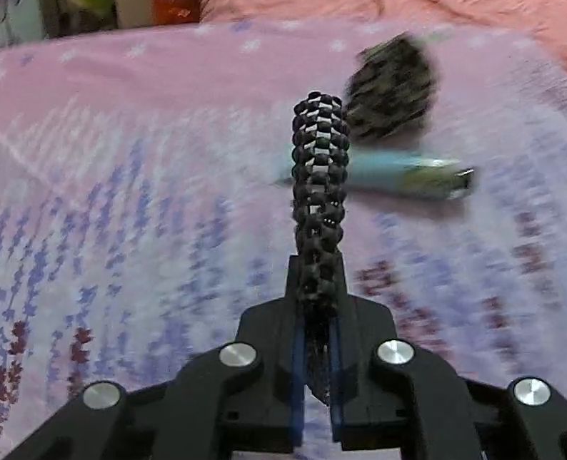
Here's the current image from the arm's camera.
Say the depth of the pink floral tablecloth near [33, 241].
~0.227 meters
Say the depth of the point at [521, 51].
~0.389 meters
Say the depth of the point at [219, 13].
~1.091 meters
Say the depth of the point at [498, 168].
~0.271 meters
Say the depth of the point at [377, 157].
~0.249 meters
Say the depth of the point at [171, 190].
~0.255 meters
